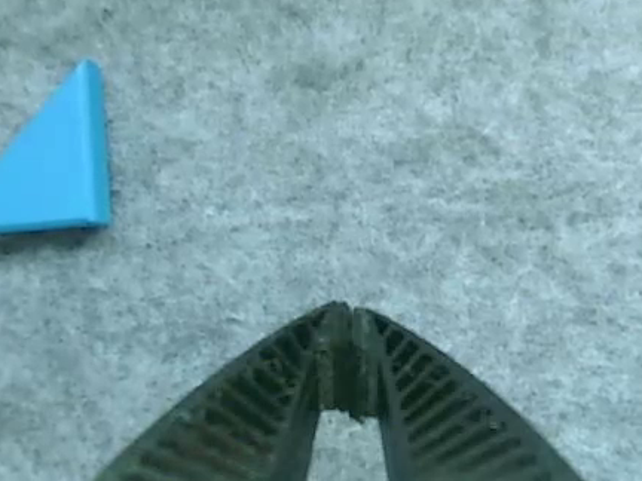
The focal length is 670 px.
**Question:** How far off is the spot at pixel (97,293) from the spot at pixel (135,426)? [centimetres] Tell me briefly.
**Answer:** 2.9 cm or so.

**Question:** What distance separates the light blue triangle at (45,165) from the camera? [centimetres] Tell me briefly.
**Answer:** Looks like 14.4 cm.

**Question:** What's the depth of the spot at pixel (589,386) in this frame? [centimetres] Answer in a sentence.
**Answer:** The spot at pixel (589,386) sits about 14.0 cm away.

**Question:** How far into the scene is the spot at pixel (97,293), counting from the camera? [centimetres] Tell me briefly.
**Answer:** About 15.1 cm.

